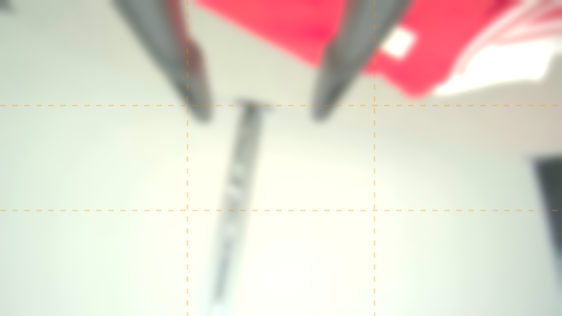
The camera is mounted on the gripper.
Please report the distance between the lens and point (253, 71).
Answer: Depth: 36 cm.
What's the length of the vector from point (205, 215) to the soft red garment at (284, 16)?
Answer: Straight line: 52 cm.
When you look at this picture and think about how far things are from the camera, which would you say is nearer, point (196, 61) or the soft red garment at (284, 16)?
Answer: Going with point (196, 61).
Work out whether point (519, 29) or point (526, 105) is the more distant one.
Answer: The more distant is point (526, 105).
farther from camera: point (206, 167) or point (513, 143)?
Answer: The farther one is point (206, 167).
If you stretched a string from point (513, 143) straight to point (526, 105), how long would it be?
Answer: Close to 18 cm.
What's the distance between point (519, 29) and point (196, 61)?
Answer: roughly 30 cm
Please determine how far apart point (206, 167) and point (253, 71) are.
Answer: Roughly 38 cm in a straight line.
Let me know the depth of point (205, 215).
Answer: Maybe 63 cm.
